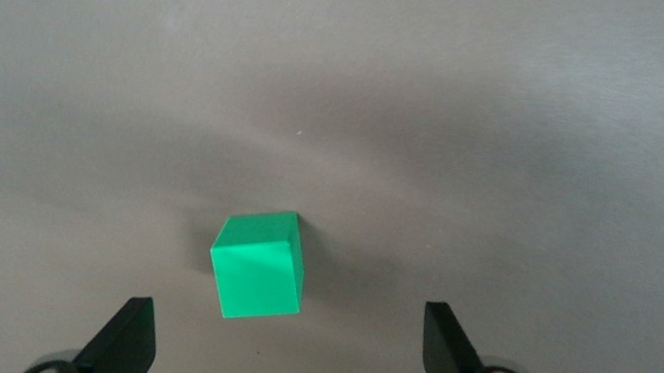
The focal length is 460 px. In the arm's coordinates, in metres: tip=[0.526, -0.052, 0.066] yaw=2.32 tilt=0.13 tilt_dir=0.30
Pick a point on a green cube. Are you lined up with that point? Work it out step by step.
Green cube: at (256, 252)
Going straight down, the gripper lands at: (295, 300)
Offset right in the picture: about -0.016 m
Offset up in the picture: about 0.020 m
Picture right, in the arm's axes = (cos(yaw), sin(yaw)) = (cos(2.32), sin(2.32)) = (-0.681, 0.732)
Picture up, in the arm's axes = (-sin(yaw), cos(yaw)) = (-0.732, -0.681)
Move = offset right * picture right + offset up * picture up = -0.016 * (-0.681, 0.732) + 0.020 * (-0.732, -0.681) = (-0.004, -0.025) m
Goal = tip + move = (0.526, -0.052) + (-0.004, -0.025) = (0.522, -0.077) m
Length of the move = sqrt((-0.004)^2 + (-0.025)^2) = 0.025 m
Lined up (within 0.02 m)? 0.025 >= 0.02, so no
